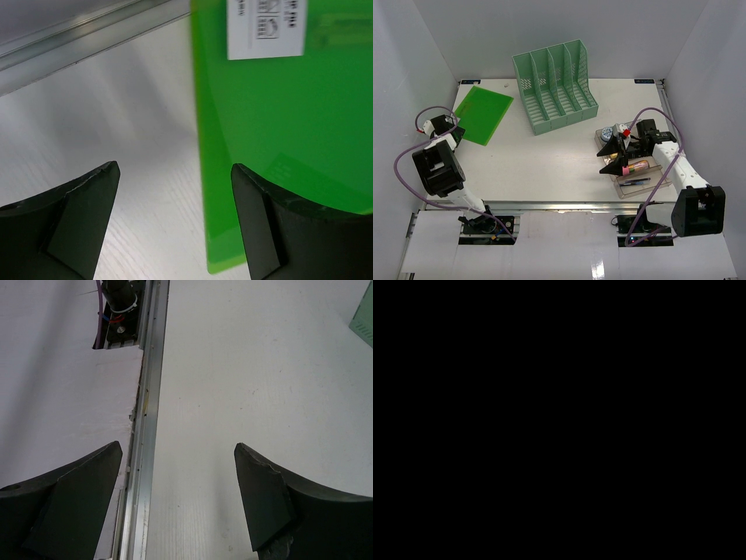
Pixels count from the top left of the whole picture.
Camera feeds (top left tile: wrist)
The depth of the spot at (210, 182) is 0.196 m.
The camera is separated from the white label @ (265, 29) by 0.174 m.
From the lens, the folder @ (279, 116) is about 0.205 m away.
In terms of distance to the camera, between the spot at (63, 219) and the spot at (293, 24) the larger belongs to the spot at (293, 24).
